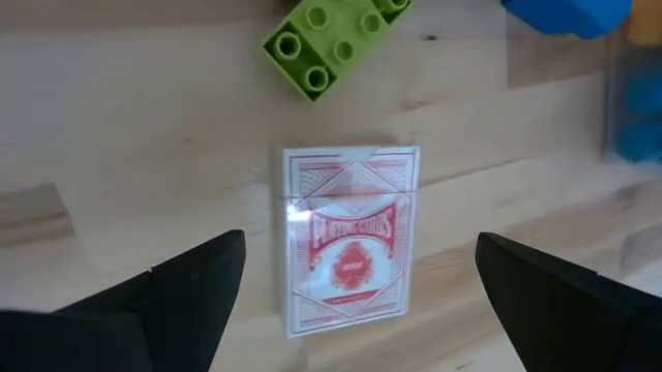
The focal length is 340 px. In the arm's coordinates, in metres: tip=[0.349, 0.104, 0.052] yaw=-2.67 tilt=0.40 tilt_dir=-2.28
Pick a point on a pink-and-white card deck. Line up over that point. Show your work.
Pink-and-white card deck: at (352, 238)
Spot straight below the gripper: (306, 200)
Gap right in the image ≈ 0.025 m
Gap up in the image ≈ -0.022 m
Image right, in the arm's axes = (cos(yaw), sin(yaw)) = (cos(-2.67), sin(-2.67)) = (-0.891, -0.454)
Image up, in the arm's axes = (-sin(yaw), cos(yaw)) = (0.454, -0.891)
Move = gap right × image right + gap up × image up = 0.025 × (-0.891, -0.454) + (-0.022) × (0.454, -0.891) = (-0.032, 0.008) m
Target = tip + move = (0.349, 0.104) + (-0.032, 0.008) = (0.317, 0.112) m
Distance to move = √((-0.032)² + 0.008²) = 0.033 m
Lined up before moving (within 0.02 m)? 0.033 ≥ 0.02, so no
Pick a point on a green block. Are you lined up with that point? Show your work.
Green block: at (331, 37)
Spot straight below the gripper: (306, 200)
Gap right in the image ≈ 0.005 m
Gap up in the image ≈ 0.072 m
Image right, in the arm's axes = (cos(yaw), sin(yaw)) = (cos(-2.67), sin(-2.67)) = (-0.891, -0.454)
Image up, in the arm's axes = (-sin(yaw), cos(yaw)) = (0.454, -0.891)
Move = gap right × image right + gap up × image up = 0.005 × (-0.891, -0.454) + 0.072 × (0.454, -0.891) = (0.028, -0.066) m
Target = tip + move = (0.349, 0.104) + (0.028, -0.066) = (0.377, 0.038) m
Distance to move = √(0.028² + (-0.066)²) = 0.072 m
Lined up (within 0.02 m)? 0.072 ≥ 0.02, so no
